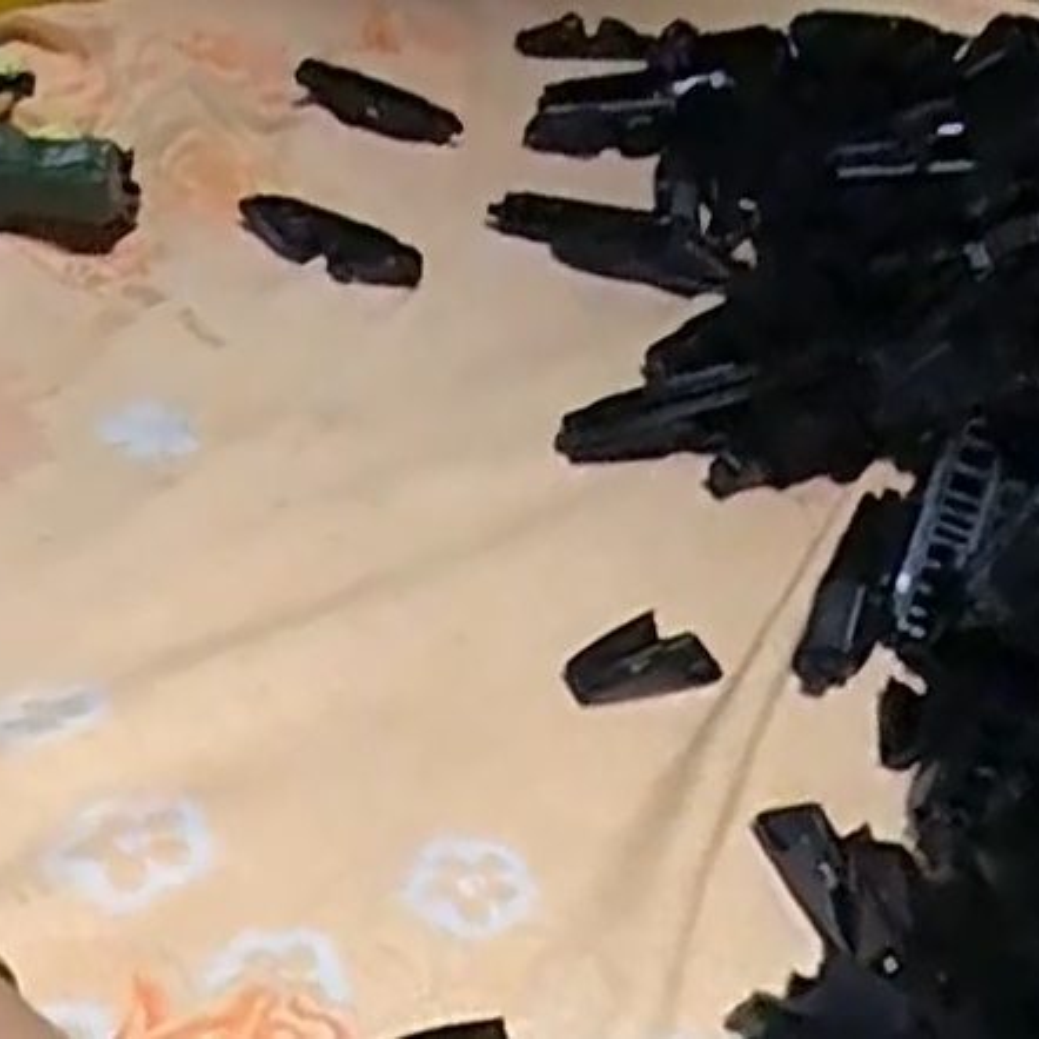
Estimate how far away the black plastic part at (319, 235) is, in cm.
56.1
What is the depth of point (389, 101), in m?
0.669
